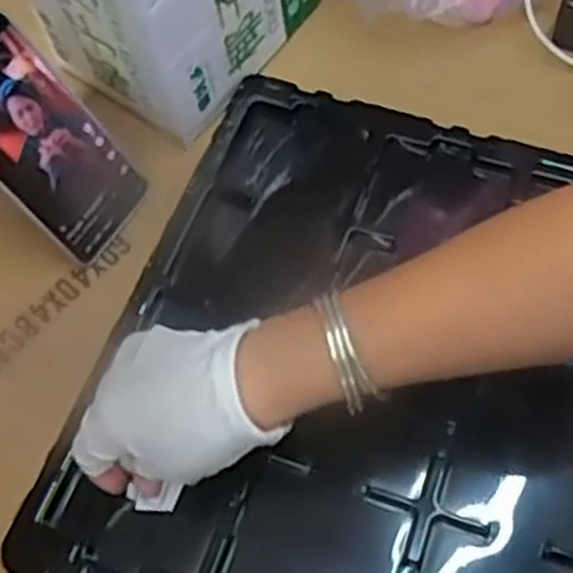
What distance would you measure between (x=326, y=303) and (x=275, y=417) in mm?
64

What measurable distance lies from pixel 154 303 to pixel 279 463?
0.463 ft

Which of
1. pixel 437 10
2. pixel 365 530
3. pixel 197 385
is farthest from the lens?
pixel 437 10

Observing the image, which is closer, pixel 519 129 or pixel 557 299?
pixel 557 299

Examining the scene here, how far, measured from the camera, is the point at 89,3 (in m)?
0.555

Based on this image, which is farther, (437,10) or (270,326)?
(437,10)

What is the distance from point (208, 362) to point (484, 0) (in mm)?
368

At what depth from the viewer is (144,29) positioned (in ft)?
1.762

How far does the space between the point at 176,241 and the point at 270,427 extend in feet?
0.631

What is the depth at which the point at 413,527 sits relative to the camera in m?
0.499

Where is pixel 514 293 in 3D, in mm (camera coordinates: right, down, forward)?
(108, 3, 406)

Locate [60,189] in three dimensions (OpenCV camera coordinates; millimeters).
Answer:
(-149, -65, 580)

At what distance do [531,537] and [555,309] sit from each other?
6.30 inches

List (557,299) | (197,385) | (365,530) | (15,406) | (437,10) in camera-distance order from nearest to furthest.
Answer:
(557,299) < (197,385) < (365,530) < (15,406) < (437,10)

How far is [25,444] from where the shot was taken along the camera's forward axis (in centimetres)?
55.2

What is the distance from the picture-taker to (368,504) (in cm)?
51.1

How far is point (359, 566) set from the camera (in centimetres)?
49.4

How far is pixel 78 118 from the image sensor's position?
1.889 ft

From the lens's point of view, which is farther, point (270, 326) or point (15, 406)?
point (15, 406)

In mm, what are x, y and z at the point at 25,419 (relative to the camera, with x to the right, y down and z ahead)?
(-163, 83, 561)

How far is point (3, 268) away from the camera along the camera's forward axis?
606mm

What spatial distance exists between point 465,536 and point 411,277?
0.167m

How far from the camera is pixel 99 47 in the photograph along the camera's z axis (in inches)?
23.35
